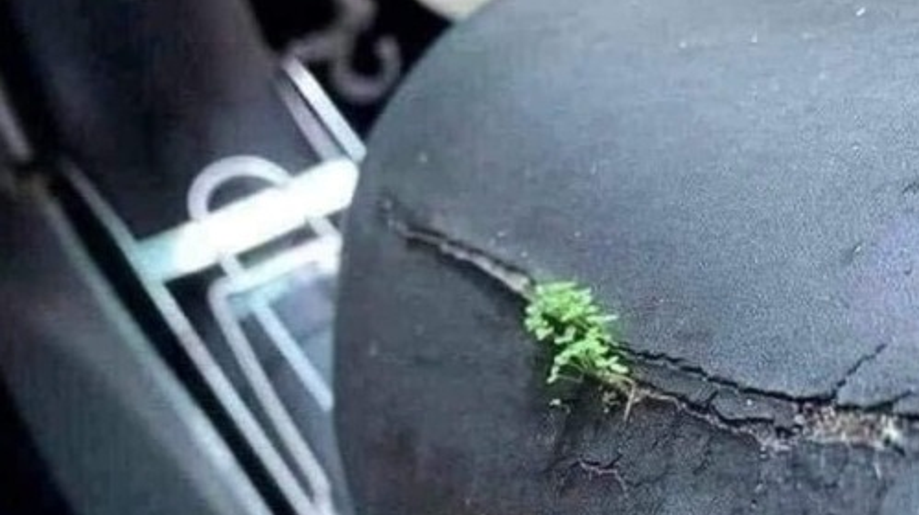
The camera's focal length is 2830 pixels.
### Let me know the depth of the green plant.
~68.9 cm.

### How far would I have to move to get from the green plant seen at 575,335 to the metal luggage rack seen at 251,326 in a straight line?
~38.4 cm.

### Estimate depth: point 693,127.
~70.5 cm.

